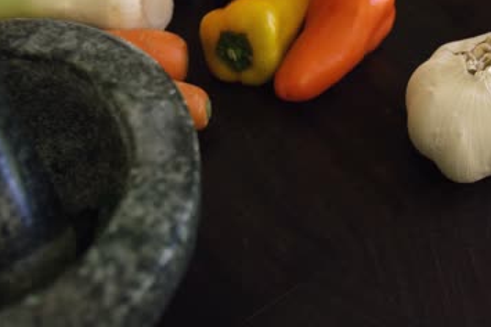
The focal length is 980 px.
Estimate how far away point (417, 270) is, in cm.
40.3
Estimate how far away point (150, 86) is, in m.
0.338
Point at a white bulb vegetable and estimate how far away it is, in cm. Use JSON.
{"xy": [482, 107], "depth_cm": 41.4}
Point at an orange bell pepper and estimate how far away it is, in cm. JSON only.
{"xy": [336, 32], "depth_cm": 46.9}
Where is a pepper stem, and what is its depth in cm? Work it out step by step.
Pixel: (234, 50)
Edges: (221, 32), (246, 68)
Apparent size = sqrt((246 - 221)**2 + (68 - 32)**2) = 44 px
Actual size ~ 2.1 cm
Distance = focal length * actual size / apparent size = 980 * 2.1 / 44 = 46.8 cm
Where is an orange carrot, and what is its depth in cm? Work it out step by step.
Pixel: (159, 49)
Edges: (109, 29), (187, 64)
Apparent size = sqrt((187 - 109)**2 + (64 - 29)**2) = 85 px
Actual size ~ 4.0 cm
Distance = focal length * actual size / apparent size = 980 * 4.0 / 85 = 46.1 cm
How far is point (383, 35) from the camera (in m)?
0.481
